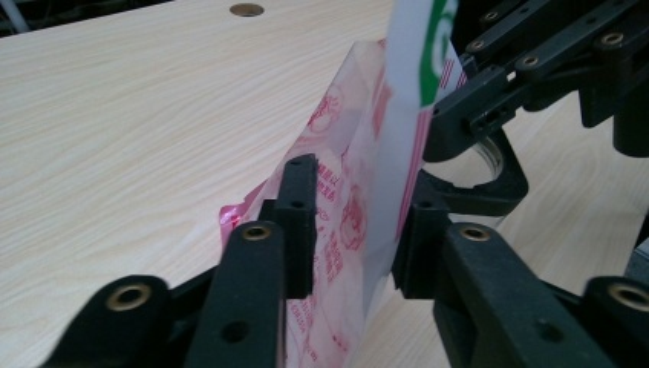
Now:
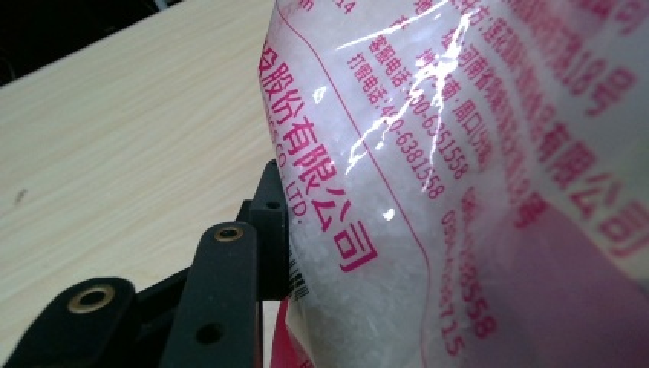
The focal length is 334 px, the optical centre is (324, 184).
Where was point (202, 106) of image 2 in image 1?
[71, 148]
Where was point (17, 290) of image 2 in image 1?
out of view
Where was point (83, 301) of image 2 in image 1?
on the gripper
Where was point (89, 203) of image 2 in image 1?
out of view
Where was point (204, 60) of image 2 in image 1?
[75, 99]
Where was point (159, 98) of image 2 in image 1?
[16, 134]
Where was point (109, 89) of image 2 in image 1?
out of view
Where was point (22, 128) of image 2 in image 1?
out of view
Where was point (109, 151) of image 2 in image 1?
out of view
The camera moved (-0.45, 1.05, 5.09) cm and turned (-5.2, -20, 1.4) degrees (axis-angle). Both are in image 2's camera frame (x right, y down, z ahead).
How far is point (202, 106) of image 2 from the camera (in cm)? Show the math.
Match in image 1: (71, 148)
Lens distortion: small
With the camera's turn undone = (71, 148) rotated by (5.2, 20, -1.4) degrees = (218, 129)
Disparity in y = 129 - 106 = 23 px
Pixels from centre = 129 - 184 = -55 px
Depth = (focal length · move down - pixels from centre · move ahead) / disparity = (334 · 1.05 - (-55) · 5.09) / 23 = (350.7 - (-279.95)) / 23 = 630.65 / 23 = 27.4 cm
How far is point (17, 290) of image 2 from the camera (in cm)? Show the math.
Match in image 1: out of view, so can't triangulate
Depth by eye ≈ 20.0 cm
